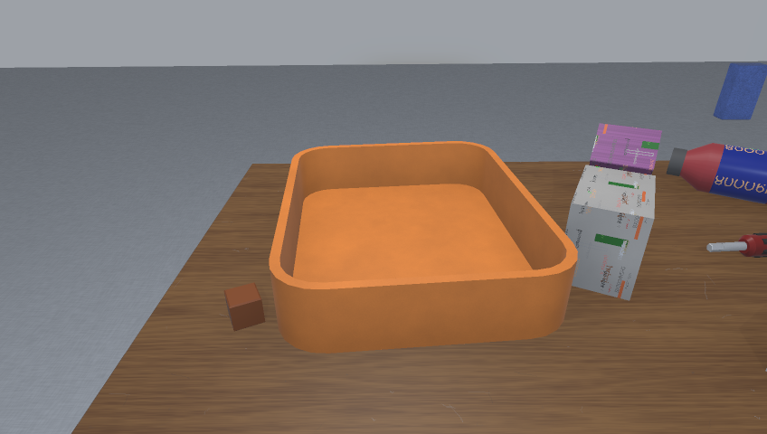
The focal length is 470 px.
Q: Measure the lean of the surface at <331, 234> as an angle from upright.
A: 90°
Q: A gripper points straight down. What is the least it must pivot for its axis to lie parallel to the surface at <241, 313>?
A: 0°
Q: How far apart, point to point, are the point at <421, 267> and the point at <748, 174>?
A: 35 cm
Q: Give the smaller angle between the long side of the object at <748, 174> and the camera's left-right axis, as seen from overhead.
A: 34°
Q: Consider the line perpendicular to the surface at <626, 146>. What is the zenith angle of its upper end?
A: 44°
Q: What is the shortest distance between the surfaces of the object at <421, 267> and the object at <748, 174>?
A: 20 cm
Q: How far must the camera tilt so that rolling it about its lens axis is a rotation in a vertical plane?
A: 28°
